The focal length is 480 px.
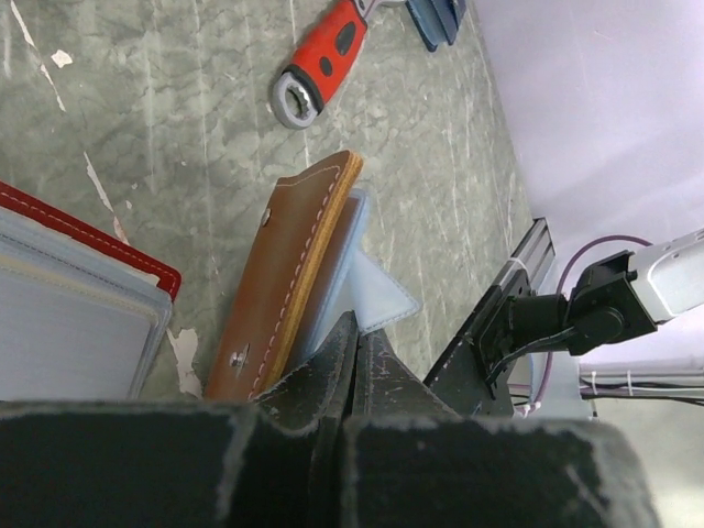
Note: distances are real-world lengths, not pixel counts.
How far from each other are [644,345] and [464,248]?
1.571 ft

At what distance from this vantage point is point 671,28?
57.6 cm

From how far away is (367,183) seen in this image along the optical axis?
0.355 m

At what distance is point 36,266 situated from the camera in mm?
159

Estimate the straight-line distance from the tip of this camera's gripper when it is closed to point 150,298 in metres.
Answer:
0.092

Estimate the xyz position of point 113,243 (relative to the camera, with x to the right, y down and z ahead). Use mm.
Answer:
(-93, -8, 192)

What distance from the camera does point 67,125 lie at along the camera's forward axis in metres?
0.192

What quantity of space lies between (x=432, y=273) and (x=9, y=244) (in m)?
0.316

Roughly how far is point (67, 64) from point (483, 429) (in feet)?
0.731

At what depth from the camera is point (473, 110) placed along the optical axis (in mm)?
567

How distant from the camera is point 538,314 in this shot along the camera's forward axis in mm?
486

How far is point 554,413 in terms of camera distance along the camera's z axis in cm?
64.1

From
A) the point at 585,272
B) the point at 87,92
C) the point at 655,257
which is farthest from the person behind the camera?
the point at 585,272

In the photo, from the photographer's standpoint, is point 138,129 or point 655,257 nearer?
point 138,129

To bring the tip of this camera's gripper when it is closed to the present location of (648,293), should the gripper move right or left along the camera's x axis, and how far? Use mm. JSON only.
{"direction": "right", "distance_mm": 263}

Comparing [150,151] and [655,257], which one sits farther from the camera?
[655,257]

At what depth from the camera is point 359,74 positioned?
0.369 metres

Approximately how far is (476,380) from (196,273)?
0.314 metres

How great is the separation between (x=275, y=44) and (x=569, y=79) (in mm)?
523

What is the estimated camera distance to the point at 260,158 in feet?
0.890

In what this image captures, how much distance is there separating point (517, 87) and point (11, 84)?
66.0cm

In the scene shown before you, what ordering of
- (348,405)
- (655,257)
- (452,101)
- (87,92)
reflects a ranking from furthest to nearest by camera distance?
(452,101)
(655,257)
(87,92)
(348,405)

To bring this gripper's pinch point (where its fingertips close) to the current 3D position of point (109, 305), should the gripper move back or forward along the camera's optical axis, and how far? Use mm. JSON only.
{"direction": "forward", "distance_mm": 25}

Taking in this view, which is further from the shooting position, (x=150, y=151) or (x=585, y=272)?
(x=585, y=272)

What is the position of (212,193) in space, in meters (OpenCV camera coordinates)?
(-0.069, -0.035, 0.242)

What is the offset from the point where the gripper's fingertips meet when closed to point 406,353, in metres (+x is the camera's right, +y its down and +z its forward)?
(0.039, 0.050, 0.213)

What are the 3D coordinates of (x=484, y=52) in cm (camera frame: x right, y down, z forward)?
(18.0, -28.7, 63.2)
